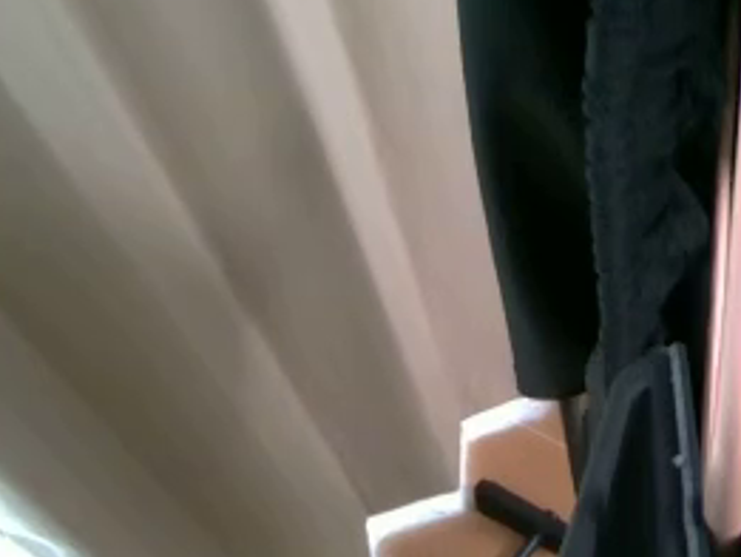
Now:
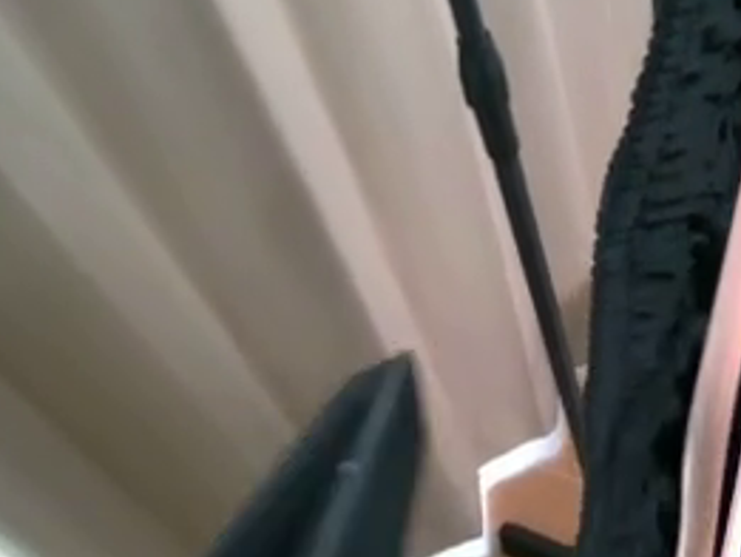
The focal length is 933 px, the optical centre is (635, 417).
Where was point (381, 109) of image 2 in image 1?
[399, 42]
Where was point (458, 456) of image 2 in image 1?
[442, 408]
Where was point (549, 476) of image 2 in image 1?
[531, 436]
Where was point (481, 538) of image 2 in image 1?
[456, 492]
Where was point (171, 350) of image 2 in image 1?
[155, 271]
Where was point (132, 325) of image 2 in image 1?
[115, 240]
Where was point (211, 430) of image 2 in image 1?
[189, 357]
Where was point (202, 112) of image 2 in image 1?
[210, 24]
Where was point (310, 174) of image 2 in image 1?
[317, 103]
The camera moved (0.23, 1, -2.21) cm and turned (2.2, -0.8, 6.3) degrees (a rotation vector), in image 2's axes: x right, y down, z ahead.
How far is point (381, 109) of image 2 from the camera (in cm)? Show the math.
In image 1: (399, 42)
Lens distortion: small
With the camera's turn undone = (399, 42) rotated by (-2.2, 0.8, -6.3) degrees = (379, 111)
Parallax in x = 379 − 381 = -2 px, too small to triangulate
Depth ≈ 94.5 cm
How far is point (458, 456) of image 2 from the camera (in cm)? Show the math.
In image 1: (442, 408)
Lens distortion: small
With the camera's turn undone = (442, 408) rotated by (-2.2, 0.8, -6.3) degrees = (458, 464)
Parallax in y = 464 − 456 = 8 px, too small to triangulate
Depth ≈ 129.5 cm
